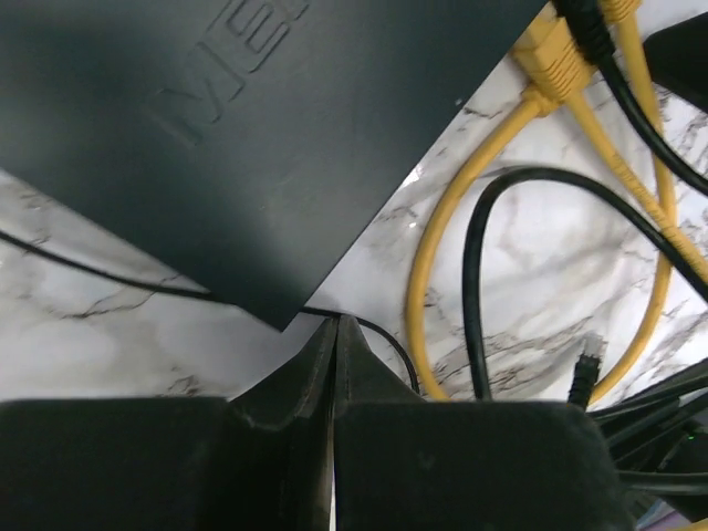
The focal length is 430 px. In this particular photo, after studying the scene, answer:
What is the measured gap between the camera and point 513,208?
17.1 cm

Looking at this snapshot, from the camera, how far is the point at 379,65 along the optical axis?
9.4cm

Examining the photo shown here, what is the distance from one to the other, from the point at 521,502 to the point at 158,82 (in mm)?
86

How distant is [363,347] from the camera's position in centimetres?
10.8

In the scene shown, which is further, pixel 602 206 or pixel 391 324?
pixel 602 206

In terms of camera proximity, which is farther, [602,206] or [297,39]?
[602,206]

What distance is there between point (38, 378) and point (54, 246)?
0.038 metres

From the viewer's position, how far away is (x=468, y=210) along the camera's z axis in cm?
16.0

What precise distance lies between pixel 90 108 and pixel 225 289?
44 millimetres

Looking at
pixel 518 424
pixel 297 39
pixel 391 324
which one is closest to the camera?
pixel 518 424

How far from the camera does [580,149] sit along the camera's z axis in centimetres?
17.5

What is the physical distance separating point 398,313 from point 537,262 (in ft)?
0.233

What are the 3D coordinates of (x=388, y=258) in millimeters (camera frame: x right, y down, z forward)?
(11, -4, 152)

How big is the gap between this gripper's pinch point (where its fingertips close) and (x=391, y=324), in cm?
2.5

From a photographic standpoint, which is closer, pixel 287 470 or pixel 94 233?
pixel 287 470

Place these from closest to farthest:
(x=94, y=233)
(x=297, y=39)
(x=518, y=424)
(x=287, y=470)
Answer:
(x=518, y=424) → (x=287, y=470) → (x=297, y=39) → (x=94, y=233)

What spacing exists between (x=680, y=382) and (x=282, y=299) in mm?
338

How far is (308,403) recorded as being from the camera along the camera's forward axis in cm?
7.9

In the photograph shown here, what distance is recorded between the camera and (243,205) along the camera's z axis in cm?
9.3

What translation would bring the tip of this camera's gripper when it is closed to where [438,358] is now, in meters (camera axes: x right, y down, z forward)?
(0.041, 0.019, 0.036)

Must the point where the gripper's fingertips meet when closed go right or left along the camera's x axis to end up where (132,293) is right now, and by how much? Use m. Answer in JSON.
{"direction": "left", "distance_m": 0.055}

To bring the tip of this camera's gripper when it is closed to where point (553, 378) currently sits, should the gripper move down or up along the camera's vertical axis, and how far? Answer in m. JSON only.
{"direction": "down", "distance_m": 0.040}

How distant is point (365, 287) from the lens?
152 millimetres

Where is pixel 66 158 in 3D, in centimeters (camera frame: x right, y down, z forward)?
(-5.2, -2.0, 7.8)

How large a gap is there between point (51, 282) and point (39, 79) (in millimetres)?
55

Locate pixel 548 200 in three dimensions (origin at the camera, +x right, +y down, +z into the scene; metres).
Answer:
(0.079, -0.029, 0.178)

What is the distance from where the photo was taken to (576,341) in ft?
0.754
